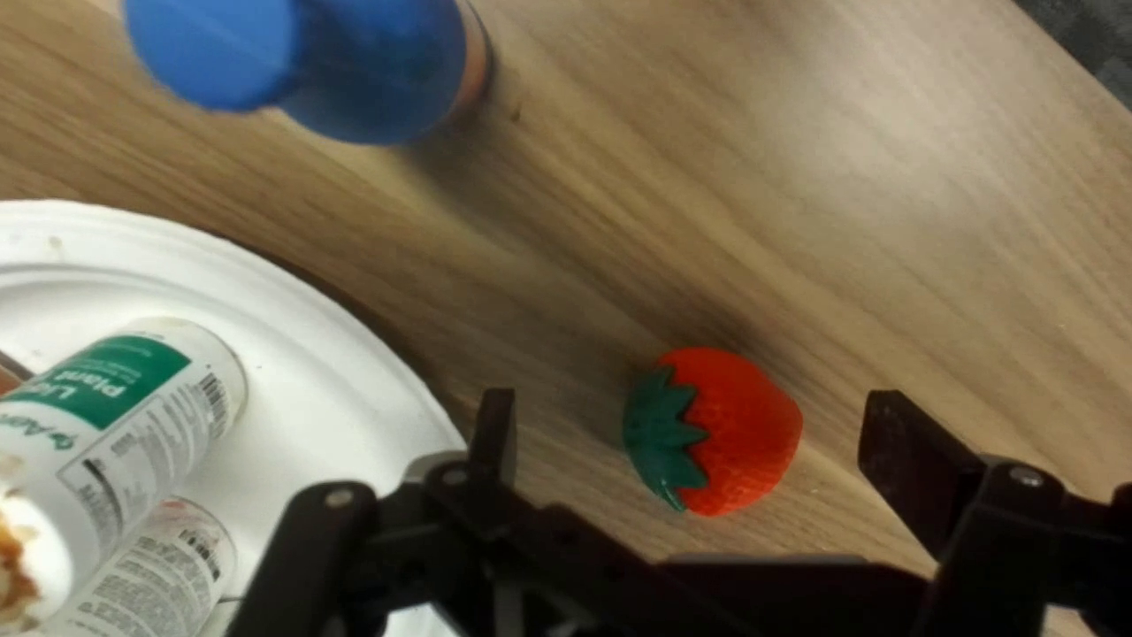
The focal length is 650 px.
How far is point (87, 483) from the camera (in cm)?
13.5
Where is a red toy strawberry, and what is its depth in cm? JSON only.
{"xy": [743, 424], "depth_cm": 15.9}
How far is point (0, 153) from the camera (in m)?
0.170
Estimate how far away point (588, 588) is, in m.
0.082
